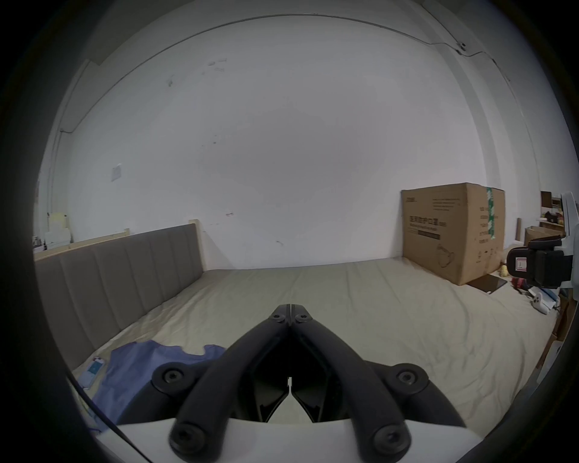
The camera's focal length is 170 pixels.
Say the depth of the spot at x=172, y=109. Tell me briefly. About 1.022 m.
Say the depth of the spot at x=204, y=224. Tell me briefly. About 1.152 m.
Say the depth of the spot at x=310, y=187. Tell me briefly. About 1.089 m.
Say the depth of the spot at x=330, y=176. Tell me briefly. About 1.072 m.
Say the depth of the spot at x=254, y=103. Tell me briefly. About 1.010 m.
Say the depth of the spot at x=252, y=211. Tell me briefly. About 1.127 m.
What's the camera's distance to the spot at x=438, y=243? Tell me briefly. Roughly 0.717 m from the viewpoint.
